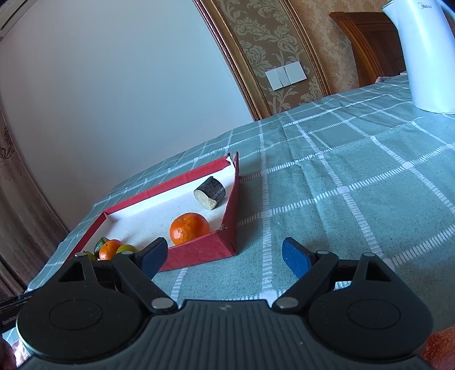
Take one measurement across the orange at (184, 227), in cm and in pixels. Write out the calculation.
Physical span ≈ 4.4 cm
Edges: (169, 234), (206, 219)
Span in pixels = sqrt((206 - 169)^2 + (234 - 219)^2) = 40 px
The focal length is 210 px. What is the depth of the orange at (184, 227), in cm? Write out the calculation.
Depth = focal length * physical span / span in pixels = 210 * 4.4 / 40 = 23.1 cm
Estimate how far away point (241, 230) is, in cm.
23.0
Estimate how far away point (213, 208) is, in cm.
29.3
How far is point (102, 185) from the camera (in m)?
0.976
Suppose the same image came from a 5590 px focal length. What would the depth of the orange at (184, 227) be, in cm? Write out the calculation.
Depth = focal length * physical span / span in pixels = 5590 * 4.4 / 40 = 614.9 cm
